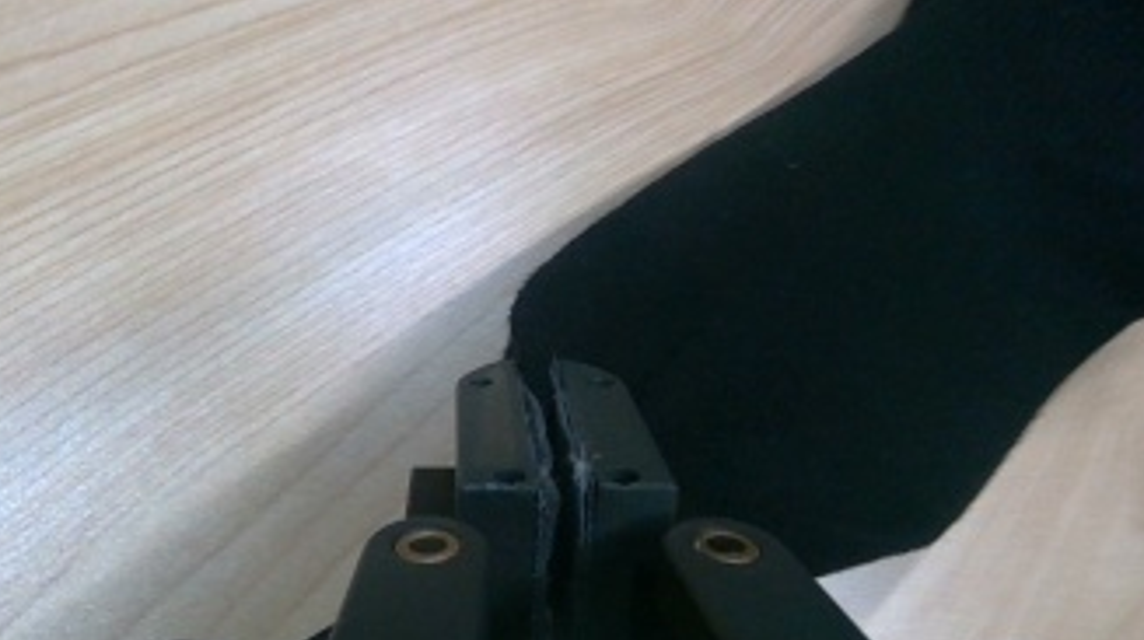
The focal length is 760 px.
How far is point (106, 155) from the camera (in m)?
0.144
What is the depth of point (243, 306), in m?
0.139
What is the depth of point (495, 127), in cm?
16.7
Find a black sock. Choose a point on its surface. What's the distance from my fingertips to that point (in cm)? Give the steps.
Where the fingertips would meet: pixel (526, 453), depth ~ 11.4 cm
Black sock: pixel (844, 295), depth ~ 16.8 cm
Ahead = object depth - fingertip depth = 16.8 - 11.4 = 5.4 cm
Right of the fingertips ~ 7.5 cm
Down from the fingertips ~ -3.1 cm
Distance = sqrt(ahead**2 + right**2 + down**2) = sqrt(5.4**2 + 7.5**2 + (-3.1)**2) = 9.7 cm
